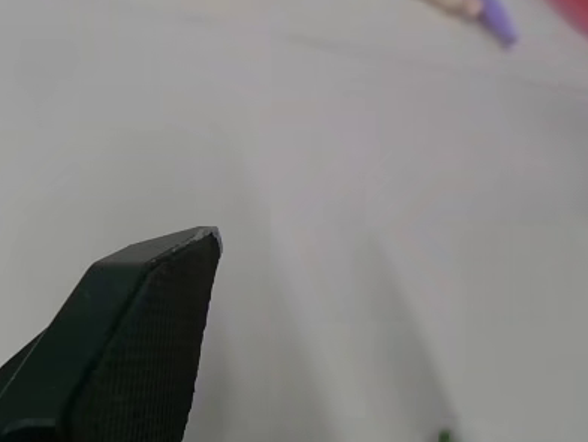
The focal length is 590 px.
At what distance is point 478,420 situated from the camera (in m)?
0.206

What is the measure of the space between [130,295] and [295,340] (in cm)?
13.0

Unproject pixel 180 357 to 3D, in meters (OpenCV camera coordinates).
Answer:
(-0.016, 0.019, 0.085)

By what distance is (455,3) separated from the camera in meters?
0.411

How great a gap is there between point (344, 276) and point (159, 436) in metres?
0.151

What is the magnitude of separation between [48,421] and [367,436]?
145 millimetres

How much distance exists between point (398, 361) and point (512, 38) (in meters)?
0.312

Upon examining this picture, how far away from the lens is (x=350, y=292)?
21.9cm

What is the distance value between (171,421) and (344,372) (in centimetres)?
12.4

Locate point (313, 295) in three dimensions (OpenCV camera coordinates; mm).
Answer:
(7, 27, 211)

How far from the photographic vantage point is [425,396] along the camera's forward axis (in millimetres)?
204

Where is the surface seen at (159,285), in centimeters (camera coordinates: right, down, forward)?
(-1.7, 0.8, 7.9)

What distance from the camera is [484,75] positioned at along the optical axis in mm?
381

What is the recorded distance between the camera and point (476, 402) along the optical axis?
0.211m

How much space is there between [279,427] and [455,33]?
0.318 m

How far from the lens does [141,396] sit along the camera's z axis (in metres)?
0.072

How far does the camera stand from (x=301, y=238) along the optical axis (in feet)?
0.741

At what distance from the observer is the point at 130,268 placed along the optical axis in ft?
0.254
